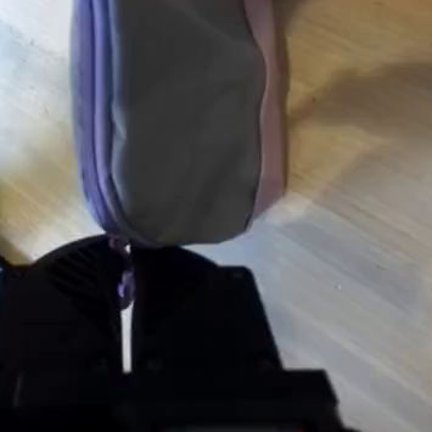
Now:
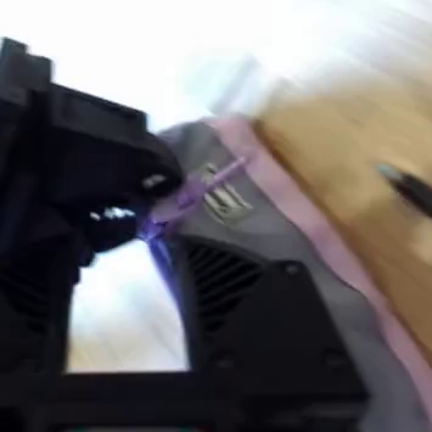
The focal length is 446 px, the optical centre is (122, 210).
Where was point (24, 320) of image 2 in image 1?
on the gripper
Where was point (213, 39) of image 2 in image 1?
out of view
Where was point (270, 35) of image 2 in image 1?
out of view
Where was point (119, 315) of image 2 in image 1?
[46, 112]
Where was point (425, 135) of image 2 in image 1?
out of view
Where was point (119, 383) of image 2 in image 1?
on the gripper
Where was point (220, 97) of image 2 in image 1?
out of view
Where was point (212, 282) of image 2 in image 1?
on the gripper
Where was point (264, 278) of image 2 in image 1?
on the gripper
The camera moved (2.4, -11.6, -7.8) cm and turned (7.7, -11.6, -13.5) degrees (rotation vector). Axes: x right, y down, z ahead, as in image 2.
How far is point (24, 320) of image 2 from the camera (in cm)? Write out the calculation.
In image 1: it moves with the camera, so can't triangulate
Depth by eye ~ 12.8 cm
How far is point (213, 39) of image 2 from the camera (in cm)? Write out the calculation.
In image 1: out of view, so can't triangulate
Depth by eye ~ 33.0 cm
